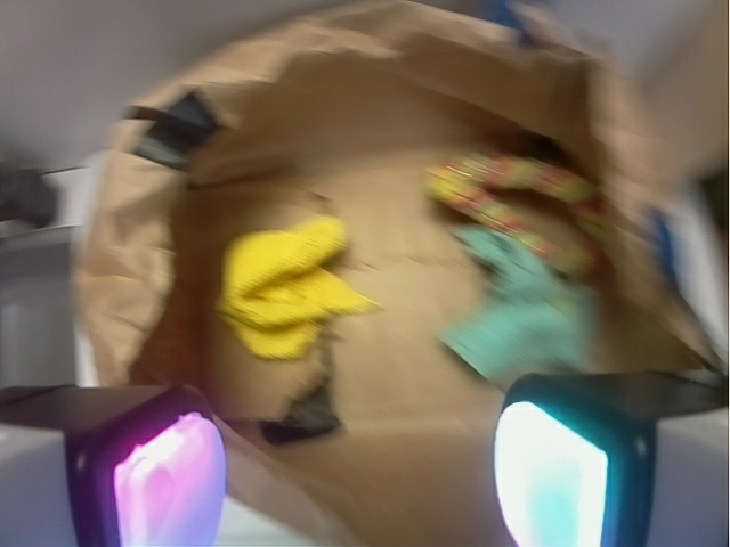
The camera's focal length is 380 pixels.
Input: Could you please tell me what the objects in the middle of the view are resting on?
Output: Brown paper or cardboard
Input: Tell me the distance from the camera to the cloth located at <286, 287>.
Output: approx. 218 mm
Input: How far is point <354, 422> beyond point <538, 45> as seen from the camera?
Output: approx. 64 mm
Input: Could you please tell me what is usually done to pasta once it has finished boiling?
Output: It is drained
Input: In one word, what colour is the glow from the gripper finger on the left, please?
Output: Pink
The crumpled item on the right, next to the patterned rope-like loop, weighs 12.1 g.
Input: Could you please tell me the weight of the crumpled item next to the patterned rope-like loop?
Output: It weighs 12.1 g.
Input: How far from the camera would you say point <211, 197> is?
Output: approx. 248 mm
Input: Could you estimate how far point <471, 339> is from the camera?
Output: approx. 199 mm
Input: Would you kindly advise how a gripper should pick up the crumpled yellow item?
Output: Pinch a raised fold gently
